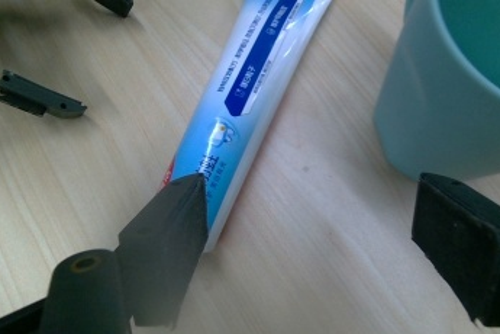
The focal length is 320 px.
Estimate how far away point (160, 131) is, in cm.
19.6
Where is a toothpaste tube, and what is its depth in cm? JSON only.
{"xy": [274, 26], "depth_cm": 18.8}
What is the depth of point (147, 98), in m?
0.202
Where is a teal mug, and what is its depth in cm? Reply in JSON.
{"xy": [481, 112], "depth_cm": 9.6}
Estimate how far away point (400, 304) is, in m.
0.166
